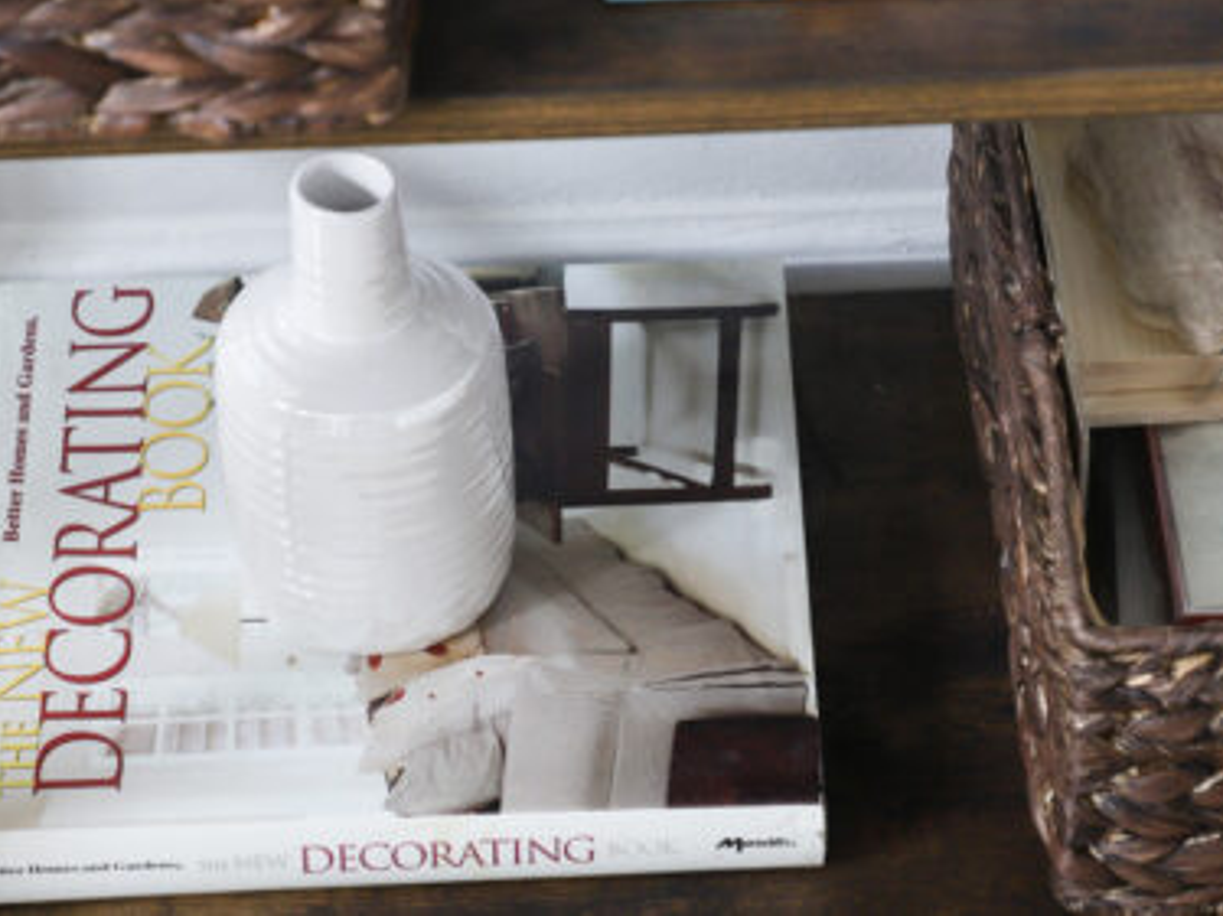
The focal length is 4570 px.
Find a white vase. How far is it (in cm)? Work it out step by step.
Pixel: (366, 428)
Edges: (334, 161), (392, 650)
Apparent span = √((392 − 334)² + (650 − 161)²) = 492 px
Physical span ≈ 14.2 cm
Depth = focal length × physical span ÷ apparent span = 4570 × 14.2 ÷ 492 = 131.9 cm
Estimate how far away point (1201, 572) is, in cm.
132.5
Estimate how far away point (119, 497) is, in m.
1.459
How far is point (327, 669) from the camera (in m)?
1.406
